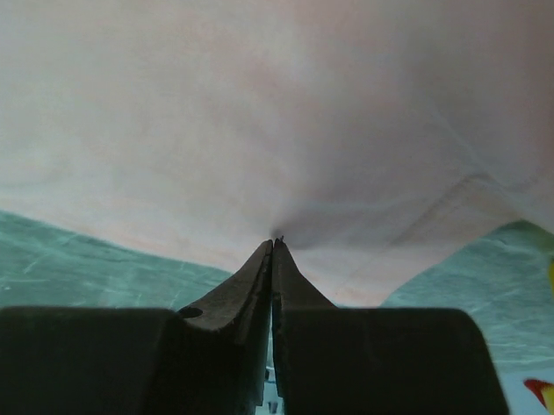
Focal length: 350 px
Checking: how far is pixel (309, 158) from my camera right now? approximately 11.1 centimeters
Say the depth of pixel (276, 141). approximately 10.7 centimeters
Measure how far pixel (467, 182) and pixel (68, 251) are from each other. approximately 19.8 centimeters
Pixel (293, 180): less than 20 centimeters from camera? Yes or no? yes
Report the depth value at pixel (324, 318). approximately 3.3 centimeters
